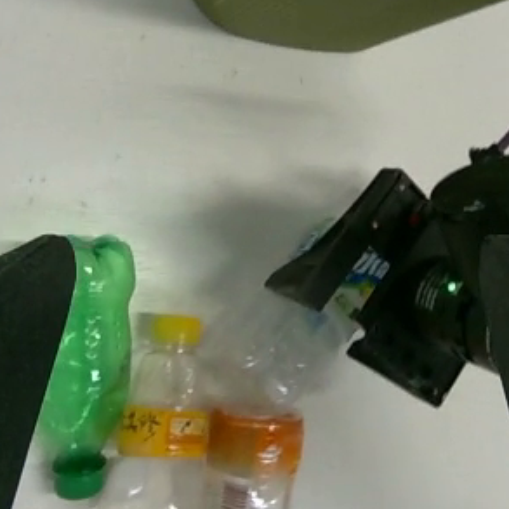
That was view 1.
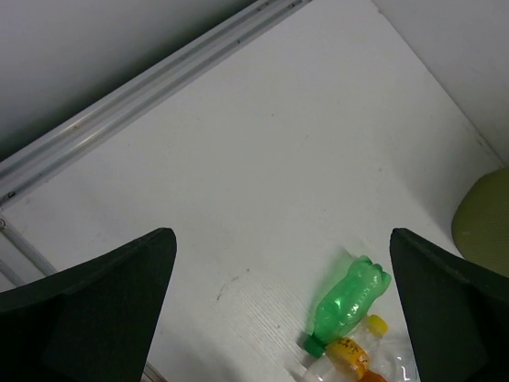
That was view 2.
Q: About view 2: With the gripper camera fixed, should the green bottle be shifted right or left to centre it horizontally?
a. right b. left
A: b
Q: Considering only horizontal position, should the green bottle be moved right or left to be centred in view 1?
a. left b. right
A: b
